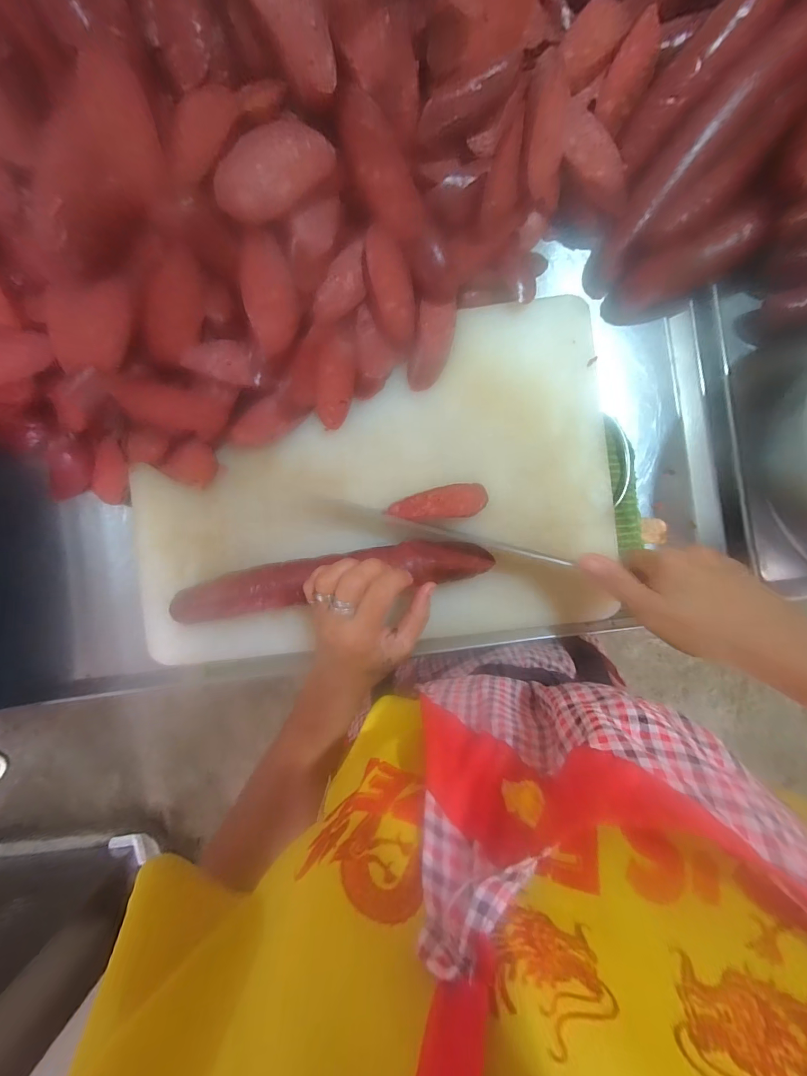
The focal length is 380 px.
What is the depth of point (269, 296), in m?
0.300
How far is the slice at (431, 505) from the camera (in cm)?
33.2
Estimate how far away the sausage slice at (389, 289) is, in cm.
32.0
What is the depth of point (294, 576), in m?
0.308
